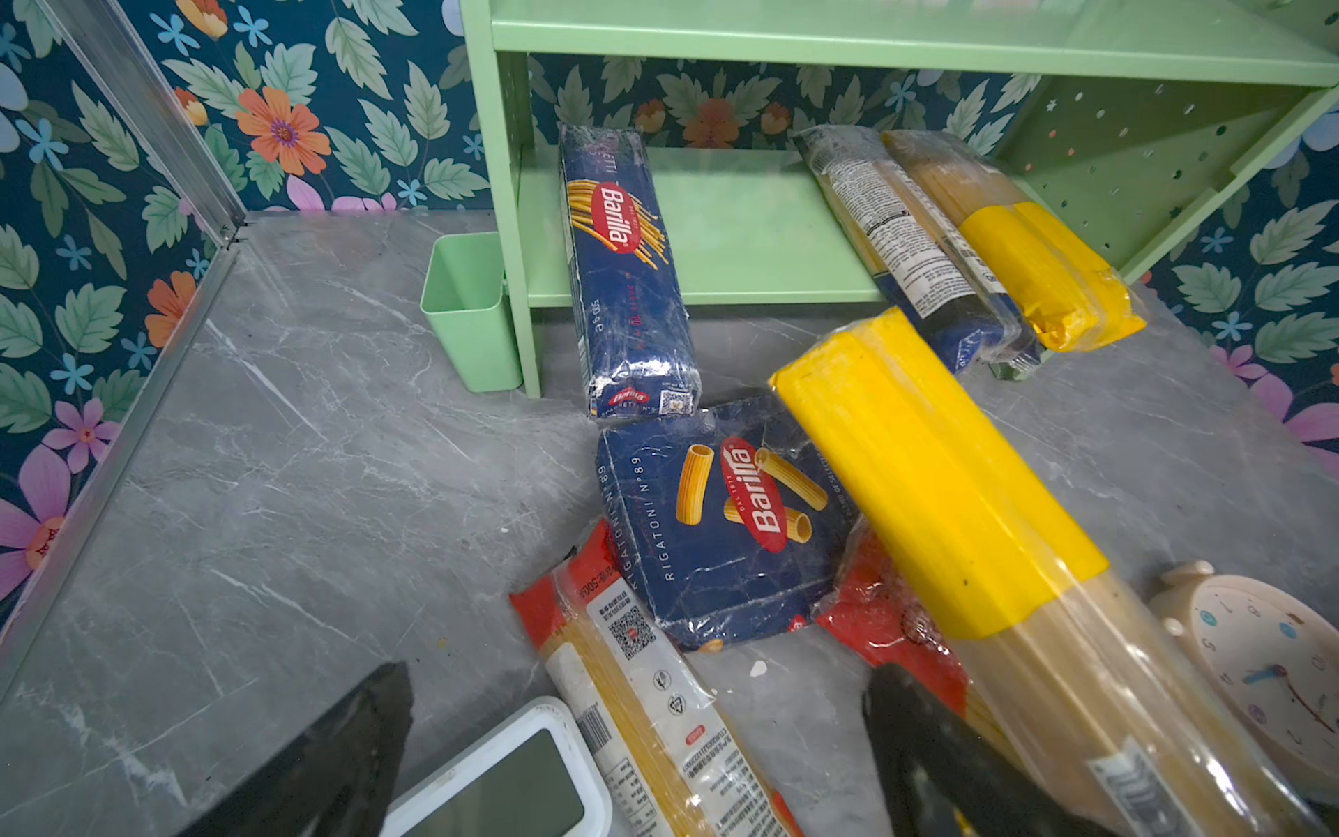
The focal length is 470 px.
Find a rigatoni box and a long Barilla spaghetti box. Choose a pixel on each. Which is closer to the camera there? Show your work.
Rigatoni box: at (723, 523), depth: about 32.3 cm
Long Barilla spaghetti box: at (625, 270), depth: about 29.0 cm
Depths: 29.0 < 32.3
Closer: long Barilla spaghetti box
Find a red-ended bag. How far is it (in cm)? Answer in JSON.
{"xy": [651, 711], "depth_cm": 27.8}
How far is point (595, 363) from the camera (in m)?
0.258
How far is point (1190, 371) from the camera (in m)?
0.525
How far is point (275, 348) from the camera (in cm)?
45.5
